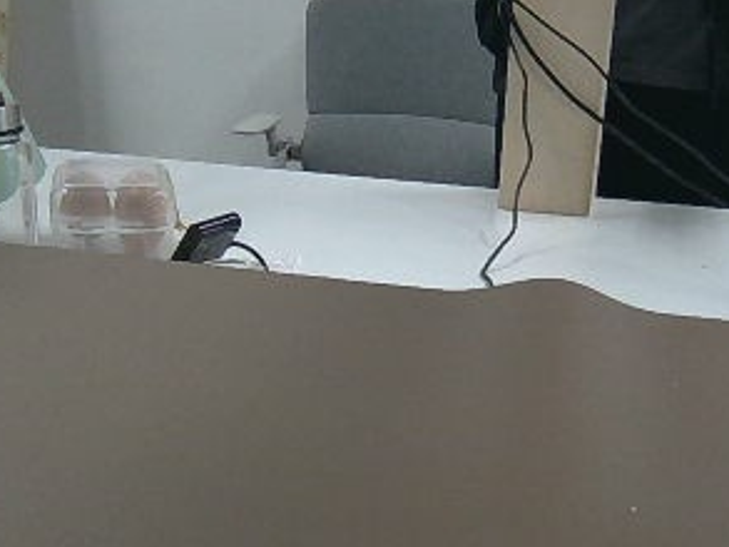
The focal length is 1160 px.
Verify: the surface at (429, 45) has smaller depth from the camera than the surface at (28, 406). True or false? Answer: False.
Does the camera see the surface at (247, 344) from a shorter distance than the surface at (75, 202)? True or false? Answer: True.
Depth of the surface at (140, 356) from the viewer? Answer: 19.6 inches.
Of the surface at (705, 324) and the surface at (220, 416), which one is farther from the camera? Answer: The surface at (705, 324).
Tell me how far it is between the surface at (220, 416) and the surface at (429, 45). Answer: 75.6 inches.
